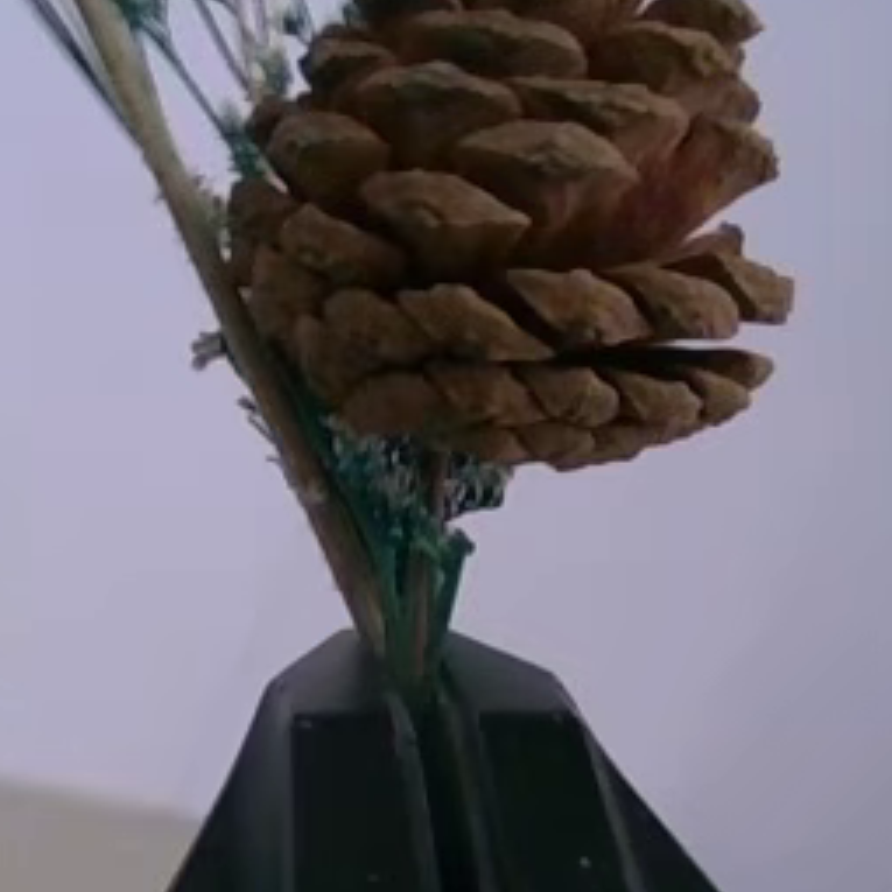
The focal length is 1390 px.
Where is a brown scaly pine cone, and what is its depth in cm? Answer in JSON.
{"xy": [491, 274], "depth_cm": 8.8}
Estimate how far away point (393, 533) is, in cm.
9.2
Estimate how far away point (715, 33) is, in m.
0.093
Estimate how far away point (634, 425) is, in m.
0.089
